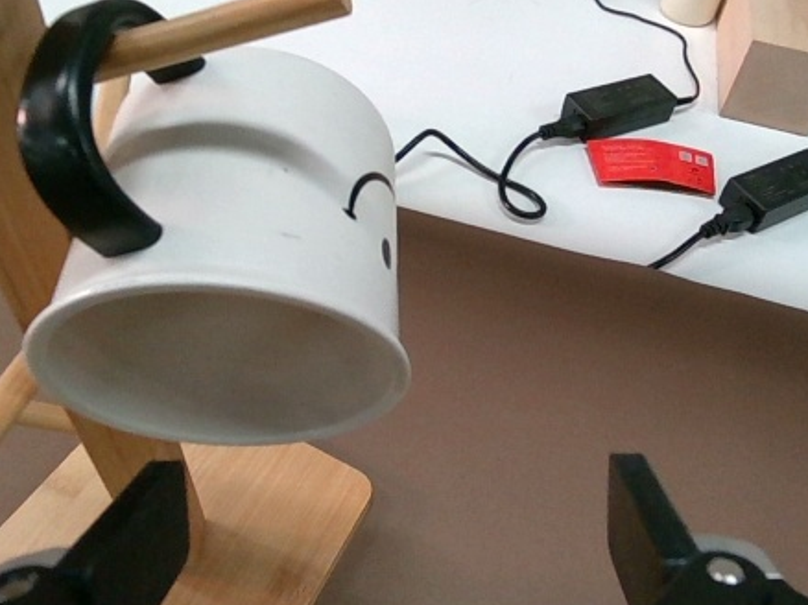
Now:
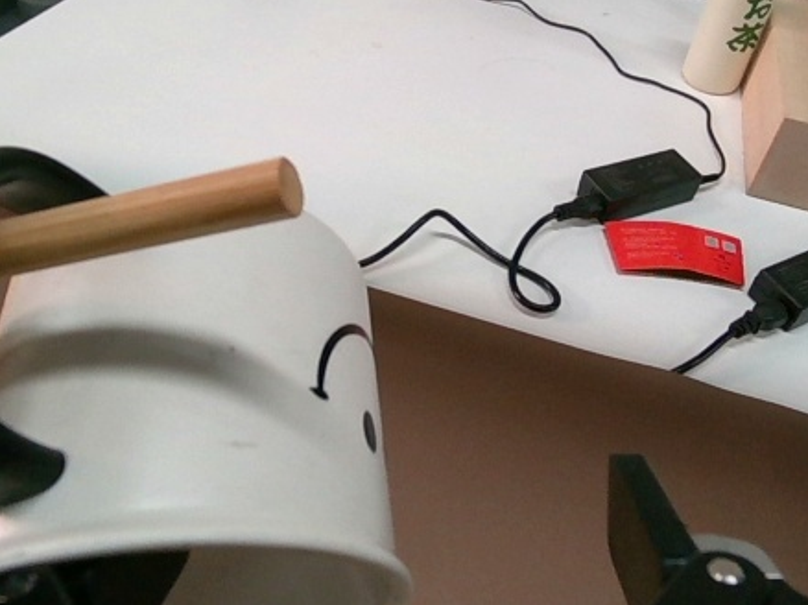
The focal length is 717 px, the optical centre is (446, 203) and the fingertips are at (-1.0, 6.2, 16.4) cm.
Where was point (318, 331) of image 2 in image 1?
[351, 160]
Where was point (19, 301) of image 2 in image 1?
[131, 108]
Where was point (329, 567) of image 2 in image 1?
[352, 337]
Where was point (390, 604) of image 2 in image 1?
[395, 381]
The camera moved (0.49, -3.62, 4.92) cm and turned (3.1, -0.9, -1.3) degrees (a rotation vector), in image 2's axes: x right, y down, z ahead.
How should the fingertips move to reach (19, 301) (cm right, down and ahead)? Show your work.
Same point in image 1: (131, 108)
Lens distortion: small
With the camera's turn undone = (131, 108) rotated by (-3.1, 0.9, 1.3) degrees = (148, 141)
Parallax in y = 141 - 301 = -160 px
Pixels from centre = 141 - 203 = -62 px
Depth = (focal length * move down - pixels from centre * move ahead) / parallax = (717 * (-3.62) - (-62) * 4.92) / (-160) = (-2595.54 - (-305.04)) / (-160) = -2290.5 / (-160) = 14.3 cm
Right of the camera = (x - centre x) * depth / focal length = (19 - 446) * 14.3 / 717 = -8.5 cm
Down from the camera = (y - centre y) * depth / focal length = (301 - 203) * 14.3 / 717 = 2.0 cm
From the fingertips = (right, down, depth) - fingertips = (-8.5, 2.0, 14.3) - (-1.0, 6.2, 16.4) = (-7.5, -4.2, -2.1) cm
Between the fingers? no
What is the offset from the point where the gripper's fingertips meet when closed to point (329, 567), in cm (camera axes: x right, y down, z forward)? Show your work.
Same point in image 1: (352, 337)
Lens distortion: small
With the camera's turn undone = (352, 337) rotated by (-3.1, 0.9, 1.3) degrees = (359, 375)
Parallax in y = 375 - 567 = -192 px
Pixels from centre = 375 - 203 = 172 px
Depth = (focal length * move down - pixels from centre * move ahead) / parallax = (717 * (-3.62) - 172 * 4.92) / (-192) = (-2595.54 - 846.24) / (-192) = -3441.78 / (-192) = 17.9 cm
Right of the camera = (x - centre x) * depth / focal length = (329 - 446) * 17.9 / 717 = -2.9 cm
Down from the camera = (y - centre y) * depth / focal length = (567 - 203) * 17.9 / 717 = 9.1 cm
From the fingertips = (right, down, depth) - fingertips = (-2.9, 9.1, 17.9) - (-1.0, 6.2, 16.4) = (-1.9, 2.9, 1.5) cm
Between the fingers? no
